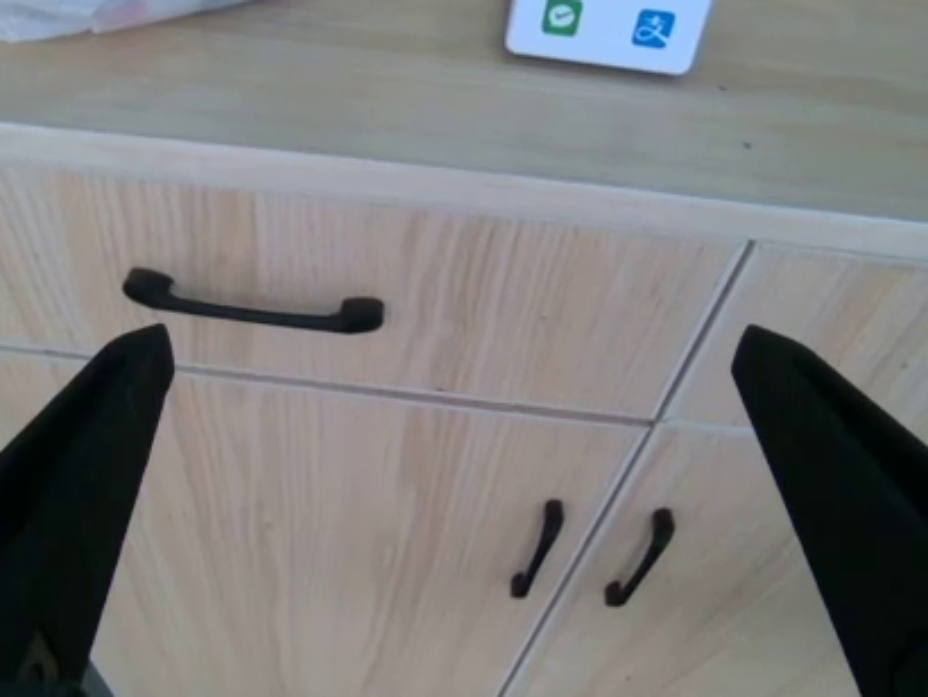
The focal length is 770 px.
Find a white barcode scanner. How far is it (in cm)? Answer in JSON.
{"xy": [614, 10], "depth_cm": 36.4}
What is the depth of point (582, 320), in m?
0.369
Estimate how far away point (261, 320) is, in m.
0.364
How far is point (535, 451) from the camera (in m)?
0.451
